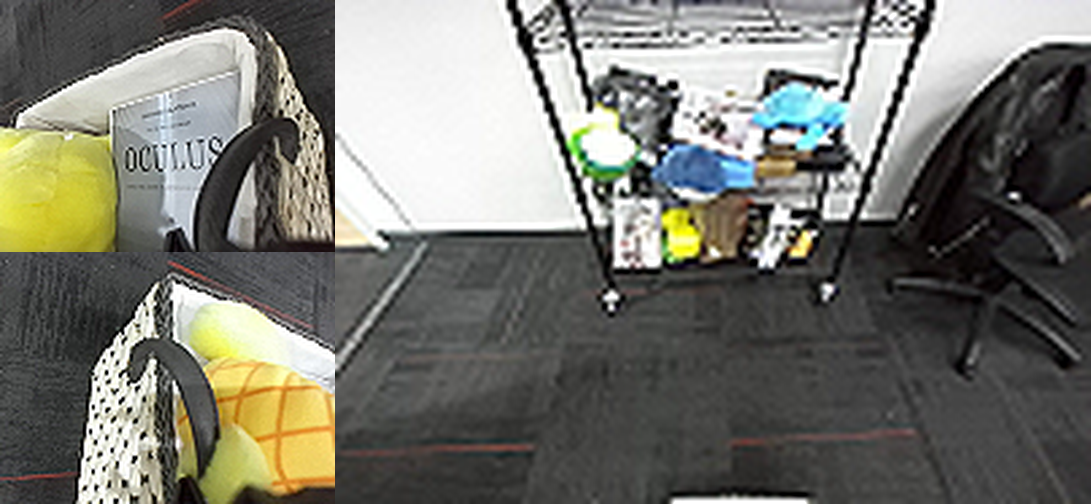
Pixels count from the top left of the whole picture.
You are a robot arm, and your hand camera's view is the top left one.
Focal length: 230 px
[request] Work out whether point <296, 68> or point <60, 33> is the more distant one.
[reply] point <60, 33>
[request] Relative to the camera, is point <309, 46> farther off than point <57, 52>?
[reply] no
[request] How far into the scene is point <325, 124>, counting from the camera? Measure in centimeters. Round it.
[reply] 37
